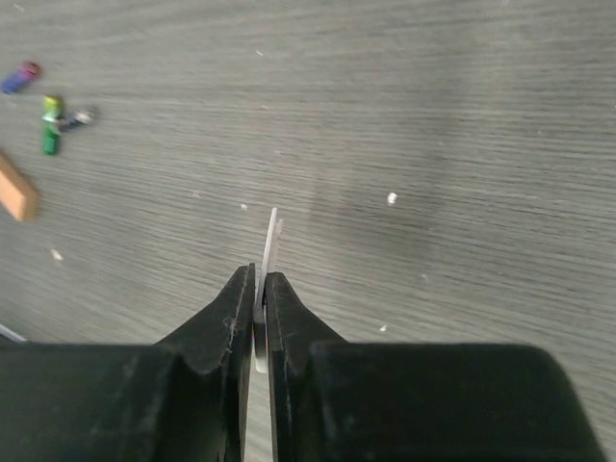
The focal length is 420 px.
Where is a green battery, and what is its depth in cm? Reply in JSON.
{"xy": [53, 105], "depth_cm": 29.3}
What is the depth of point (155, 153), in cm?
25.8
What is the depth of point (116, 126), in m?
0.273
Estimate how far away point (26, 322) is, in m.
0.392
